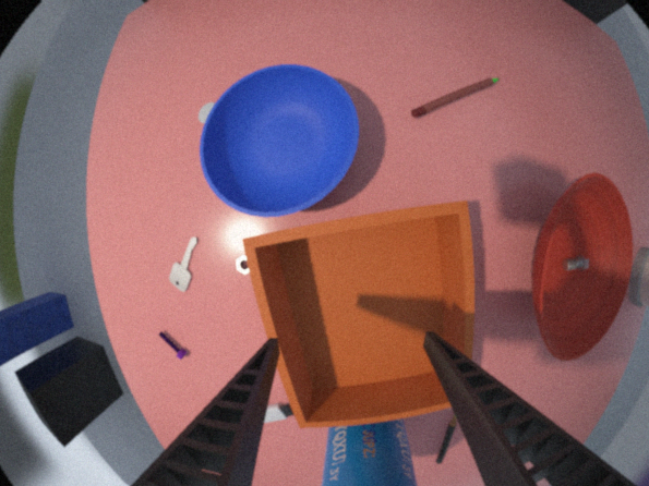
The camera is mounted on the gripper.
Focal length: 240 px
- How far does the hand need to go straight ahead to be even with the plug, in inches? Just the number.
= 2.1
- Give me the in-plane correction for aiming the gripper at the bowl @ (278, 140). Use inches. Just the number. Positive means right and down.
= [-1.9, -4.3]
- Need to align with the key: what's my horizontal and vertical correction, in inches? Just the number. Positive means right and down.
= [-5.5, -0.4]
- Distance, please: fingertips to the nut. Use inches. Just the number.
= 4.4
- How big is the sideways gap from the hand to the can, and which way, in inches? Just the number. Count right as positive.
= 0.5
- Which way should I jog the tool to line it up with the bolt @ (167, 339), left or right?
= left
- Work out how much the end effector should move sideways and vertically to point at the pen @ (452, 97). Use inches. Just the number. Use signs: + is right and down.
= [3.3, -5.9]
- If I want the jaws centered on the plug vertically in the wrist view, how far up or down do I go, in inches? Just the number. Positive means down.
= 4.9
